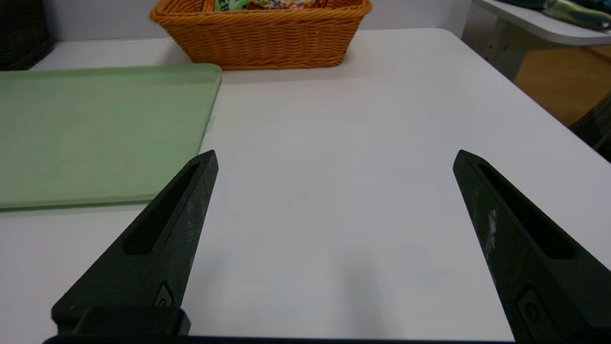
- Distance, the flat pale-green plastic tray near x=95, y=129 to the spot at x=162, y=303, in mm? No need to be exact.
- 347 millimetres
- Depth to the flat pale-green plastic tray near x=95, y=129, please. I need it in mm. No need to be exact.
- 343 millimetres
- How long would a straight line from the spot at x=570, y=156 to the spot at x=250, y=236 be, in mm? No need to be exact.
- 313 millimetres
- Find the distance between the spot at x=576, y=289 and the camera. I need it in mm. No need to be exact.
- 63 millimetres
